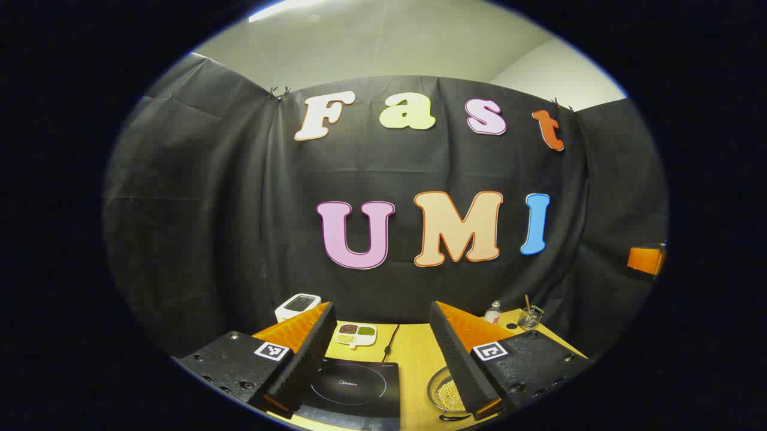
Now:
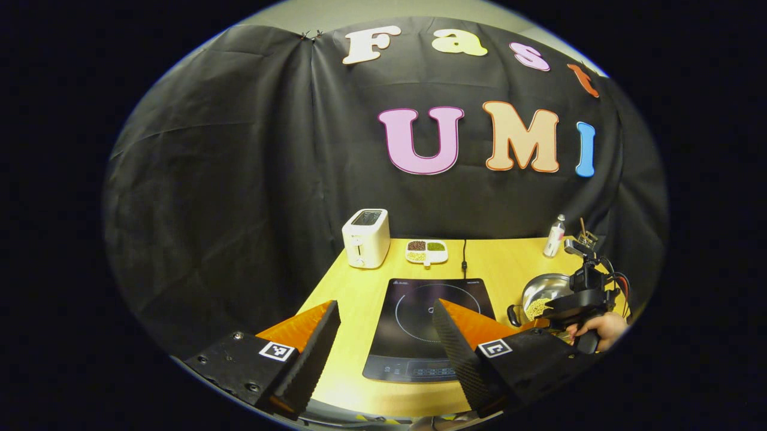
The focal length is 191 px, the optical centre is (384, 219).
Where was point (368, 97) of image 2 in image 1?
[310, 184]
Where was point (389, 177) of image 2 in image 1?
[326, 265]
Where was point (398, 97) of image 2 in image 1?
[336, 186]
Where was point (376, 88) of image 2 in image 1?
[317, 174]
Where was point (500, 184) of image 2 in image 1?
[431, 277]
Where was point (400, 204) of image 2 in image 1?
[335, 290]
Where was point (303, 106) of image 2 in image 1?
[255, 185]
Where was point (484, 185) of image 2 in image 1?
[415, 278]
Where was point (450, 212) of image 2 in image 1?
[381, 302]
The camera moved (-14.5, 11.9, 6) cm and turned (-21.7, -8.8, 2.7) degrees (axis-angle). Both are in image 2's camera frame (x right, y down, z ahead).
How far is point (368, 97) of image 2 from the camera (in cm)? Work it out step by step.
Same point in image 1: (310, 184)
Lens distortion: too large to triangulate
Estimated depth ≈ 58.6 cm
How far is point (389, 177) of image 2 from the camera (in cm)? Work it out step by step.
Same point in image 1: (326, 265)
Lens distortion: too large to triangulate
Estimated depth ≈ 71.0 cm
